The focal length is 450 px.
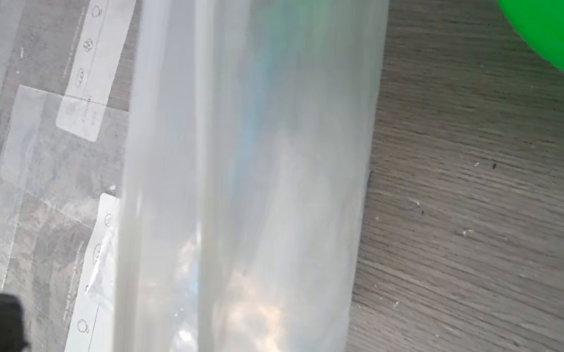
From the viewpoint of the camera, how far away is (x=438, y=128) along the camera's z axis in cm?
24.4

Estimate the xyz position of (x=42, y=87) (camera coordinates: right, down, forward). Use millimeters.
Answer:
(-218, -75, 373)

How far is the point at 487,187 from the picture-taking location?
9.18 inches

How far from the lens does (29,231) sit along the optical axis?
0.367 metres

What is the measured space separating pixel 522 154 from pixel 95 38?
0.309 metres

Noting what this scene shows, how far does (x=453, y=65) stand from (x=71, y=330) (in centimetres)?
31.5

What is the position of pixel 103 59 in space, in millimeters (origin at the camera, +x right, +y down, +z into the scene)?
(-149, -90, 348)

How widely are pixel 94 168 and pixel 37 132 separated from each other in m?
0.081

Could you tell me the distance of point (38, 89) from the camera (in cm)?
37.4

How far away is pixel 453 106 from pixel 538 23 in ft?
0.322

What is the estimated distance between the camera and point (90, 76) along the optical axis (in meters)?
0.352

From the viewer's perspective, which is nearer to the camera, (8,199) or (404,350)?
(404,350)

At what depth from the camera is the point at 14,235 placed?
1.229 ft

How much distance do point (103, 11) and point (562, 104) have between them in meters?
0.317

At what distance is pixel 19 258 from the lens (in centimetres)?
36.9

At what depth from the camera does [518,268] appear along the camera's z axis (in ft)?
0.740

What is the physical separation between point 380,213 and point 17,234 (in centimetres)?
31.4

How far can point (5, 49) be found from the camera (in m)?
0.399

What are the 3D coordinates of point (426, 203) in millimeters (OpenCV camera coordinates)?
(69, 12, 243)
